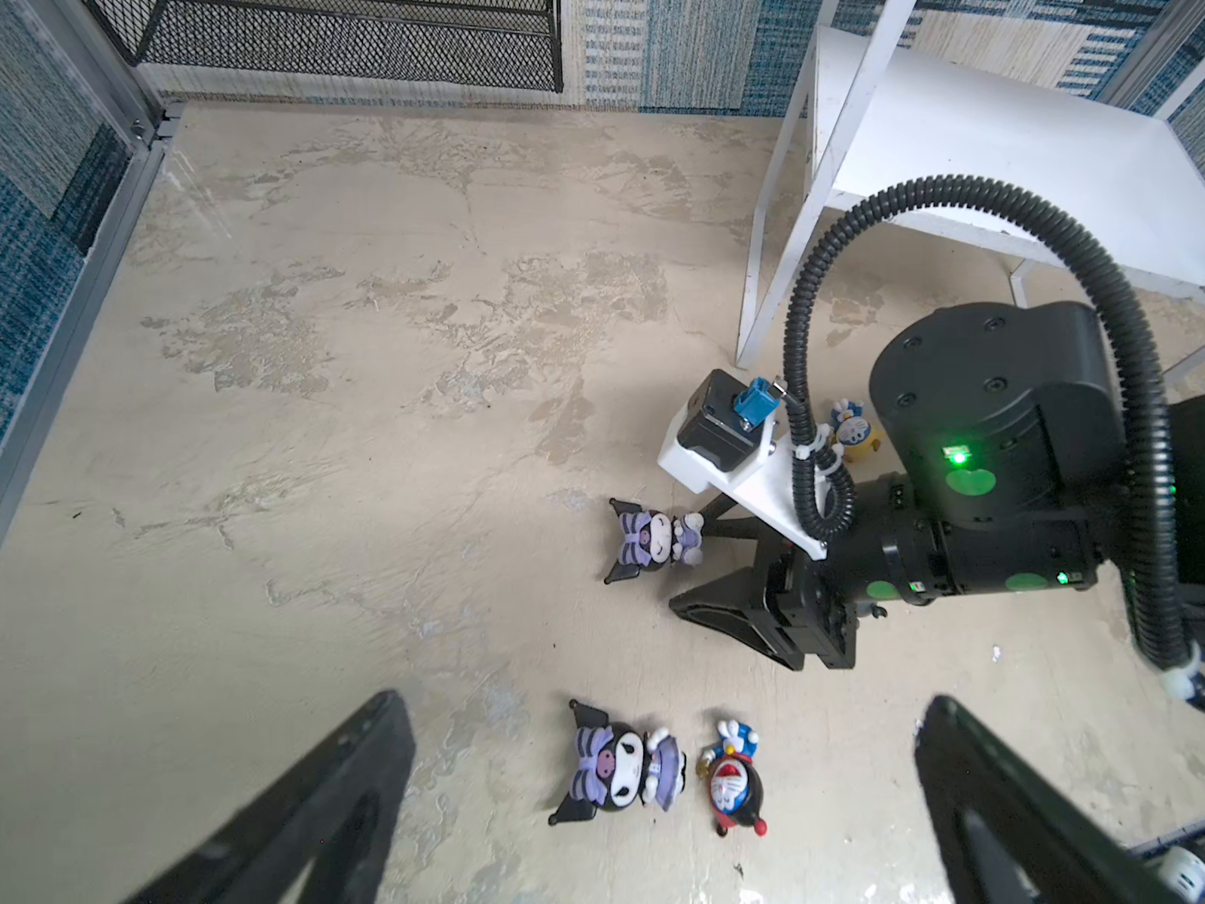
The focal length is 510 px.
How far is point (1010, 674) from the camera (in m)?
0.339
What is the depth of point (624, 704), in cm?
29.6
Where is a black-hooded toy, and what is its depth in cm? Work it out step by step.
Location: (630, 767)
Opposite edges: (578, 765), (683, 784)
Apparent span = √((683 − 578)² + (784 − 765)²) = 107 px
Real span ≈ 5.4 cm
Distance = focal length × real span ÷ apparent span = 510 × 5.4 ÷ 107 = 25.7 cm
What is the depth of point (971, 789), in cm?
8.2
